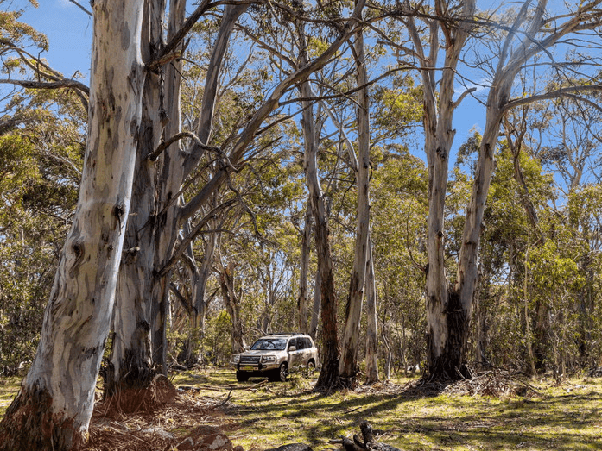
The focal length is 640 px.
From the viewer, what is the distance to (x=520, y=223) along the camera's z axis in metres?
19.0

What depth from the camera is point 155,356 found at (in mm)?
8597

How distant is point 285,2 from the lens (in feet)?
32.5

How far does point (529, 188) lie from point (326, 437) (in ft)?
45.6

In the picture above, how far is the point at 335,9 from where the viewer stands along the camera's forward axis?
10383 mm

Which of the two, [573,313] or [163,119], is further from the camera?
[573,313]

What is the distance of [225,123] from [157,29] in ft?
39.2

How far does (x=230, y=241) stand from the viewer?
81.8 feet

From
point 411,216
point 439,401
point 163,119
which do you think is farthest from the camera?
point 411,216

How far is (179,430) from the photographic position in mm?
6854

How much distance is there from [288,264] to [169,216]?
886 inches

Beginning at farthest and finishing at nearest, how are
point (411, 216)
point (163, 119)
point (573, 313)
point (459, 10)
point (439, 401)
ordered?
point (411, 216)
point (573, 313)
point (459, 10)
point (439, 401)
point (163, 119)

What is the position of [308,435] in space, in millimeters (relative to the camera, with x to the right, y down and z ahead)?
(109, 2444, 7661)

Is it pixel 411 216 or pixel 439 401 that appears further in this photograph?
pixel 411 216

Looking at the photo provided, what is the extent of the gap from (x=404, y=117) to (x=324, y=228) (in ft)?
25.5

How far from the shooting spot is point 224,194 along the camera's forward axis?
17.2 metres

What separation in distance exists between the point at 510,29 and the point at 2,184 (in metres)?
17.3

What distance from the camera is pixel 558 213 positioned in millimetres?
18844

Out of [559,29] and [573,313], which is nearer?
[559,29]

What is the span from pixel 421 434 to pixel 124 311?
150 inches

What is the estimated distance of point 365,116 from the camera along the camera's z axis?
12.8 m

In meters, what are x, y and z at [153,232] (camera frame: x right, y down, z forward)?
(-1.73, 0.07, 7.73)

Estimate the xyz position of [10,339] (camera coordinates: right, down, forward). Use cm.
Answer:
(-597, 233, 1400)
